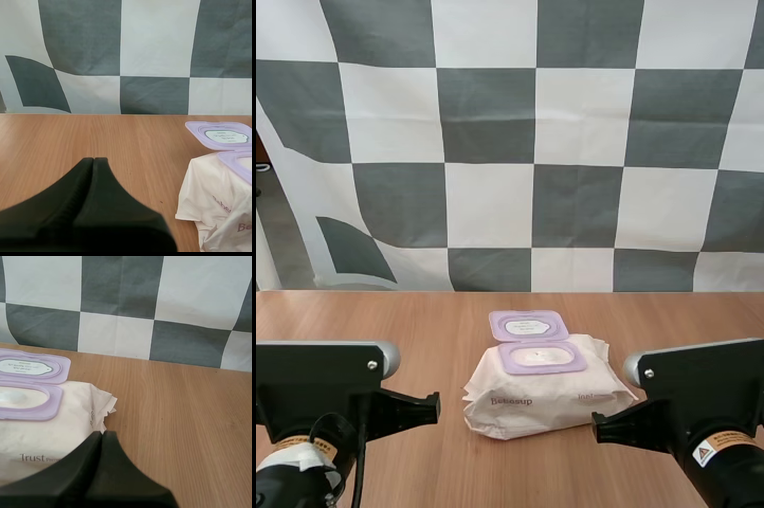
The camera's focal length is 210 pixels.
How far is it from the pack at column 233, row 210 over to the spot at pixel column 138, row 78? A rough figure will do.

approx. 326 millimeters

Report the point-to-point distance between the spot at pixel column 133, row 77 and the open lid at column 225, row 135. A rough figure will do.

approx. 234 millimeters

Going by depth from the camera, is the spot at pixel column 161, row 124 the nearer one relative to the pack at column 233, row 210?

no

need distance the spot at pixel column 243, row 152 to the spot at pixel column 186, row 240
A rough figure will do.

approx. 119 millimeters

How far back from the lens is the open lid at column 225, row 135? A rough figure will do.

approx. 285 millimeters

